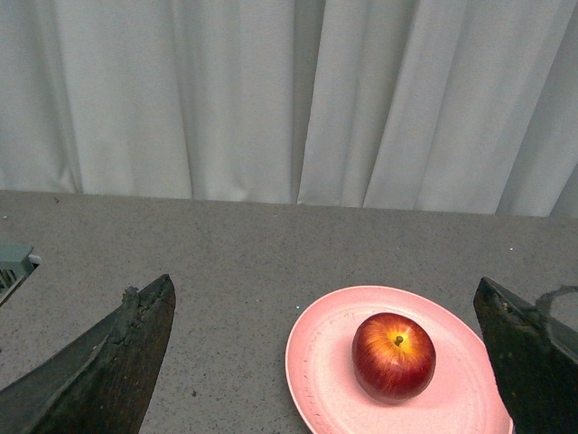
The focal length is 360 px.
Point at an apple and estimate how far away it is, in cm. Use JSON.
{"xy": [394, 355], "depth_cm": 33.4}
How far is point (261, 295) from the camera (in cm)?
49.1
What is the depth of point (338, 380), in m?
0.381
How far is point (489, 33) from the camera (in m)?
0.536
